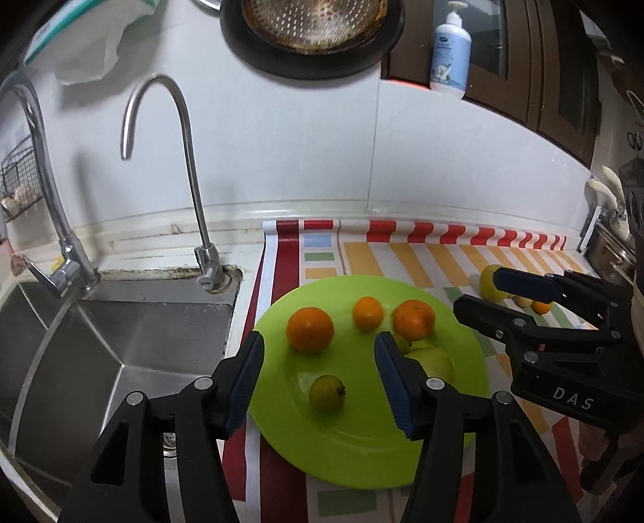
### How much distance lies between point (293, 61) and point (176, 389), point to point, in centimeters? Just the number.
37.9

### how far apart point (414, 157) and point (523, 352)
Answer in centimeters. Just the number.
32.2

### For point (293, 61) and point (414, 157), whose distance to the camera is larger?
point (414, 157)

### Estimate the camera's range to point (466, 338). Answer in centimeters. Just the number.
21.1

